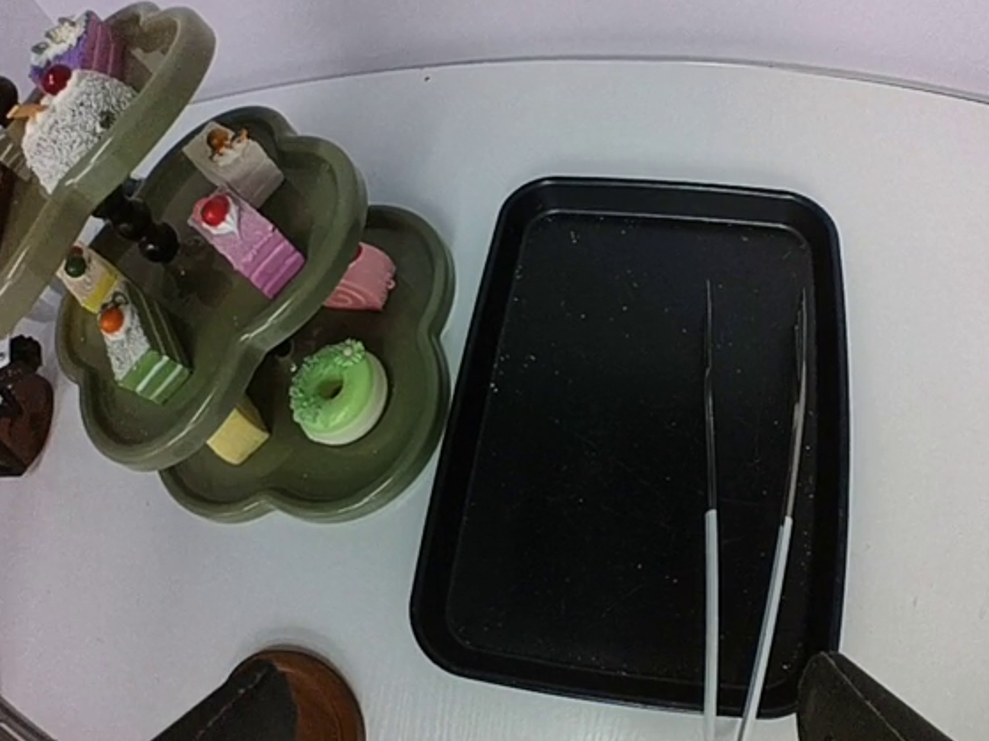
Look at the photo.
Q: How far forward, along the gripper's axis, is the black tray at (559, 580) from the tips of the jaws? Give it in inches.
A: Along where the gripper points, the separation between its tips and the black tray at (559, 580) is 7.8 inches.
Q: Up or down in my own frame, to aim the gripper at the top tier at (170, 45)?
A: To aim directly at the top tier at (170, 45), the end effector must shift, in its own frame, up.
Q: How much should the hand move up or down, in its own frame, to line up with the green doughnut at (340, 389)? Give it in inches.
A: The up/down offset of the green doughnut at (340, 389) from the tool axis, in gripper coordinates, is 3.5 inches down.
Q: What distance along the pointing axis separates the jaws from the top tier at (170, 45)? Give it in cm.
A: To be level with the top tier at (170, 45), the gripper must still advance 18.8 centimetres.
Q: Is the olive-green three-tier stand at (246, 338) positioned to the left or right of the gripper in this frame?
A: Aligning the TCP with the olive-green three-tier stand at (246, 338) requires a shift to the left.
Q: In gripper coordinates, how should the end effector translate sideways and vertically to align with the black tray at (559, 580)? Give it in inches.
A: To line the gripper up with the black tray at (559, 580) in its own frame, it should move 0.3 inches right and 6.5 inches down.
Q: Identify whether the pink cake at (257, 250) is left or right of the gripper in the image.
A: To bring the tool in line with the pink cake at (257, 250), nudge it left.
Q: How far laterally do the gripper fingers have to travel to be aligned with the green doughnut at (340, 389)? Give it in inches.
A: In the left-right direction, the green doughnut at (340, 389) is displaced from the claw by 5.5 inches left.
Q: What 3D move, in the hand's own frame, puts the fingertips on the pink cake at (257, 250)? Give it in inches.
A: The hand-frame displacement from the fingertips to the pink cake at (257, 250) is 5.4 inches left, 1.3 inches up and 8.1 inches forward.
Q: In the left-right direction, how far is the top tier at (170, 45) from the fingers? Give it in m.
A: With respect to the gripper tips, the lateral displacement of the top tier at (170, 45) is 0.163 metres left.
